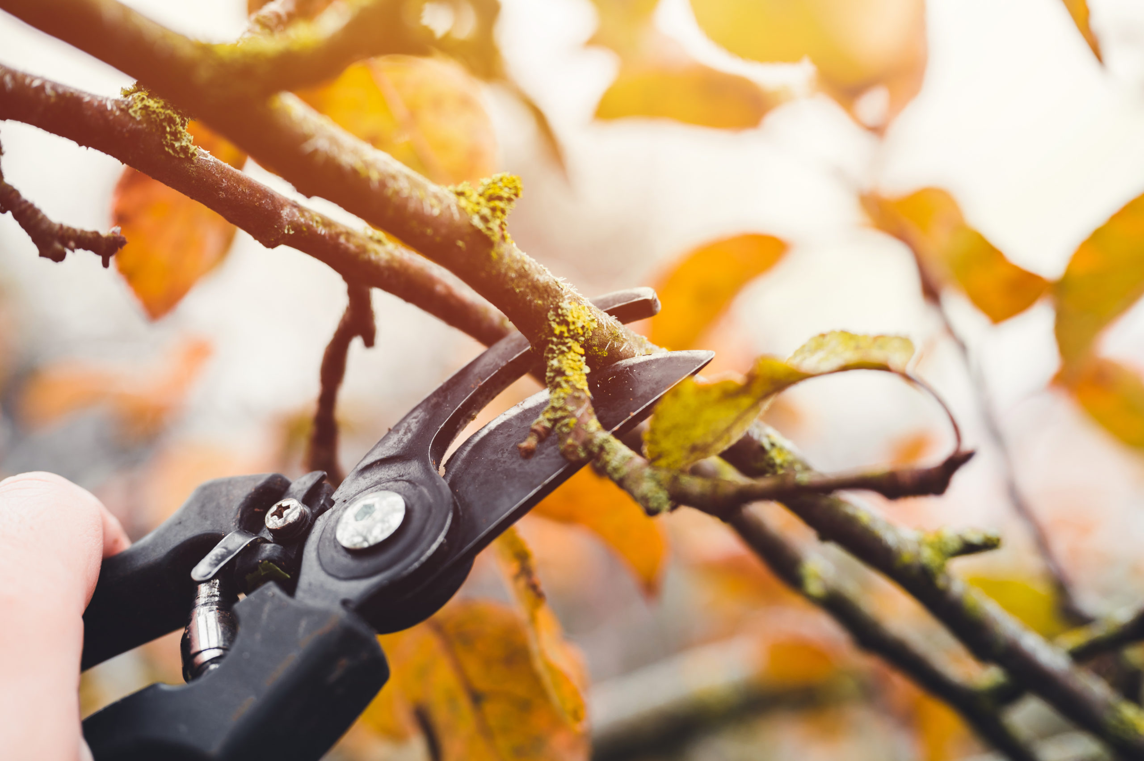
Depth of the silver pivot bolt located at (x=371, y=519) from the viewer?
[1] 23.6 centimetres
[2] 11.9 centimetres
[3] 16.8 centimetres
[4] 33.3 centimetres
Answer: 2
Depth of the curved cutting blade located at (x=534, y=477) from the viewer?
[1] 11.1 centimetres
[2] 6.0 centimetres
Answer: 1
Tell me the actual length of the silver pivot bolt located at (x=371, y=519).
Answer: 1.4 centimetres
